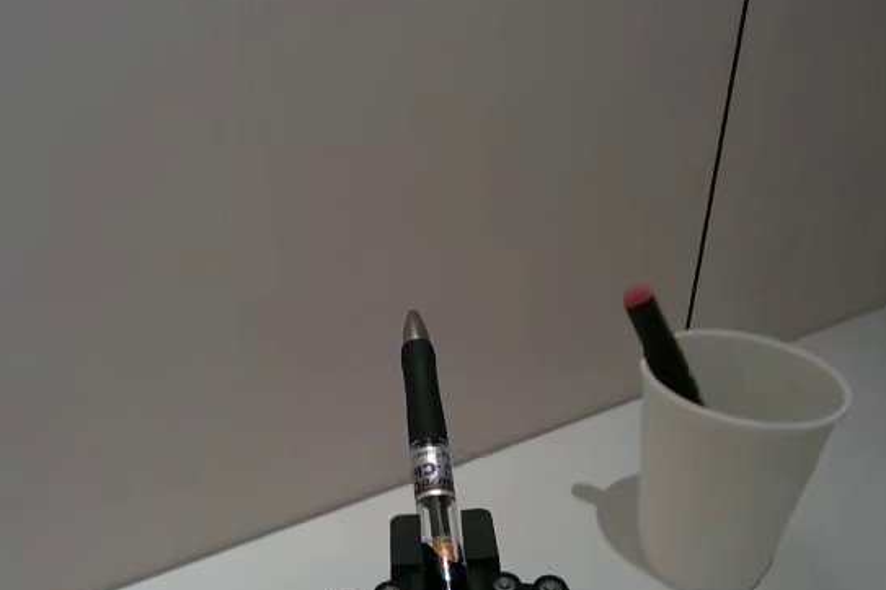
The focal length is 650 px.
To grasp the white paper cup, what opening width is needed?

7.2 cm

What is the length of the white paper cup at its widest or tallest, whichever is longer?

12.6 cm

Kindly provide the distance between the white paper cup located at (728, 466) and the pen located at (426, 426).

15.8 cm

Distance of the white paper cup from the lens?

26.6 cm

